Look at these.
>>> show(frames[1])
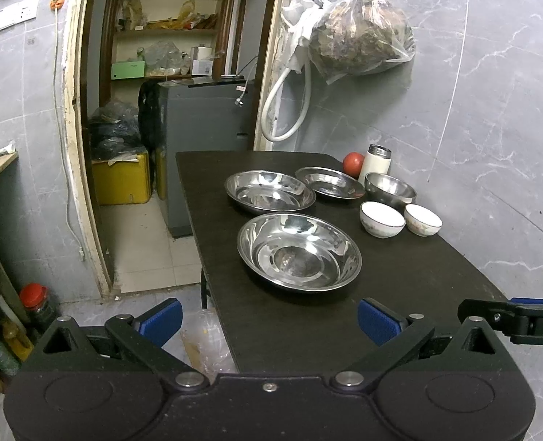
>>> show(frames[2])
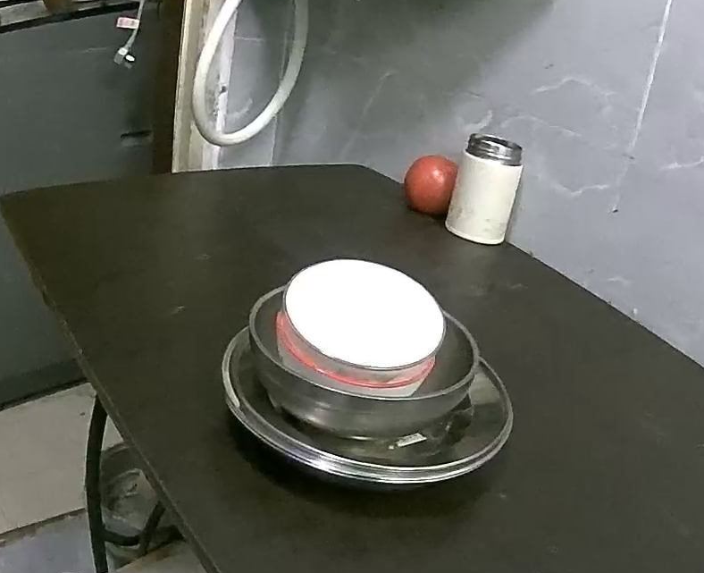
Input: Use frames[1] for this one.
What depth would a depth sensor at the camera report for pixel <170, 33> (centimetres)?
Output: 160.9 centimetres
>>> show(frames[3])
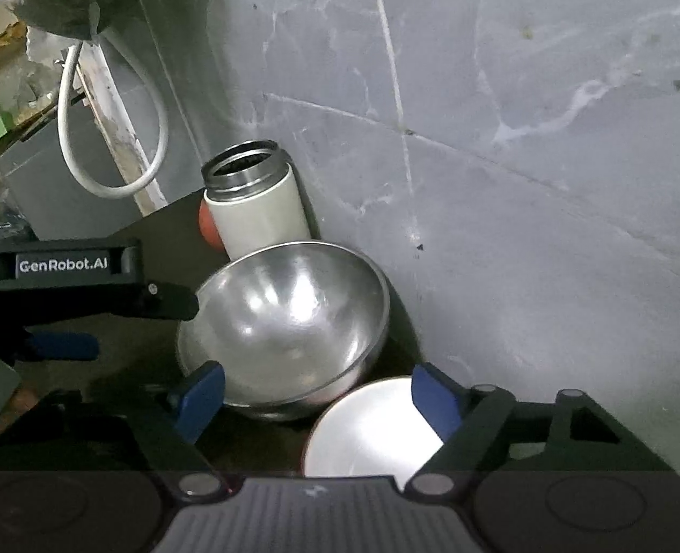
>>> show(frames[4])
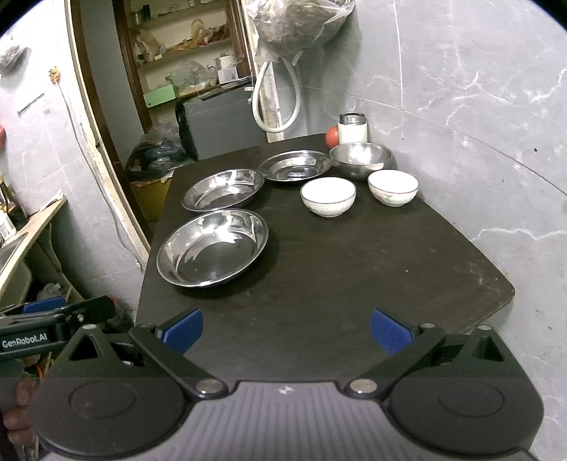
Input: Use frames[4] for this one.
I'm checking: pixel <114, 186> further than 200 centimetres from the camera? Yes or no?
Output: no
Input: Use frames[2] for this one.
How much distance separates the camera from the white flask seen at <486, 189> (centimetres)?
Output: 69.5 centimetres
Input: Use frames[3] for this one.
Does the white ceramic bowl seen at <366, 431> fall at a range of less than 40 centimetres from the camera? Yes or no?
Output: yes
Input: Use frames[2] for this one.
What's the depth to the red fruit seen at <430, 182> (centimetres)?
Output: 74.5 centimetres
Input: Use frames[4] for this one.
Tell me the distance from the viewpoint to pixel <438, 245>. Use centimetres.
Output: 33.5 centimetres
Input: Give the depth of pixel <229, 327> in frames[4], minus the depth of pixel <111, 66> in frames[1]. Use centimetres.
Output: -118.1 centimetres
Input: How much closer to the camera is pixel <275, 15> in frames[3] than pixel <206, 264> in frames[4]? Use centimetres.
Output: 19.2 centimetres
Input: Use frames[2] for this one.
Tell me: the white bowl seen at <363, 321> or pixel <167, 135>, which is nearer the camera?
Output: the white bowl seen at <363, 321>
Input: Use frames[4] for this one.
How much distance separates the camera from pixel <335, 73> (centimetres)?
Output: 58.9 centimetres
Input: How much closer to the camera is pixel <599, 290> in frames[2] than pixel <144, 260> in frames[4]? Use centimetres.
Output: 52.4 centimetres
